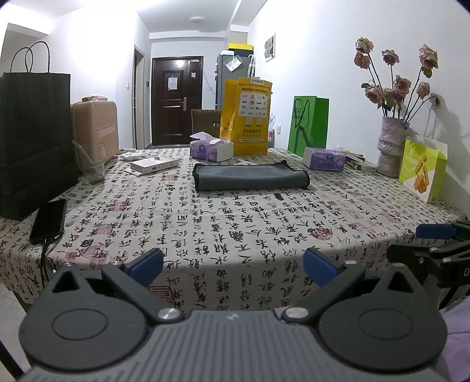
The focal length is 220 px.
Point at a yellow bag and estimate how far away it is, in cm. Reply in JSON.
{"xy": [247, 97], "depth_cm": 75.9}
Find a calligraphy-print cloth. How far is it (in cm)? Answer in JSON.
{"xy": [232, 248], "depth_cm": 31.5}
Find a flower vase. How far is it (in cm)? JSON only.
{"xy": [395, 130], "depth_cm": 65.2}
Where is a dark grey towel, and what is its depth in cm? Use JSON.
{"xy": [276, 175], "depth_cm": 58.0}
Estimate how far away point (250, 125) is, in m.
0.81
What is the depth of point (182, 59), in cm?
425.1
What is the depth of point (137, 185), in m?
0.53
